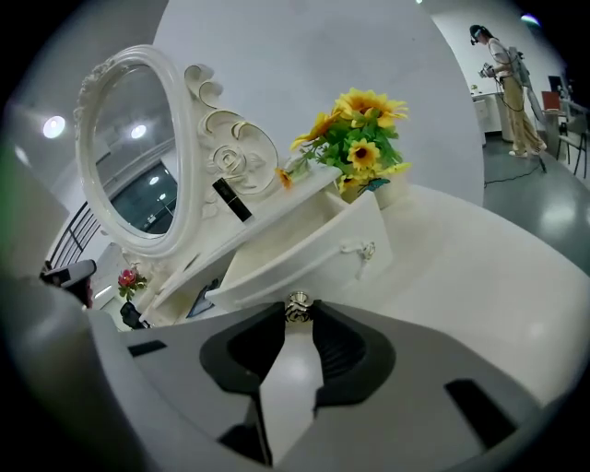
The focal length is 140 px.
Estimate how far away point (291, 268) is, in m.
0.086
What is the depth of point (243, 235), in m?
0.162
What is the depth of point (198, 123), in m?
0.187
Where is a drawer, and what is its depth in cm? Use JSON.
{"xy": [304, 253], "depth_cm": 8.4}
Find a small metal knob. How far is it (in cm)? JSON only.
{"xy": [297, 307], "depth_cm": 8.3}
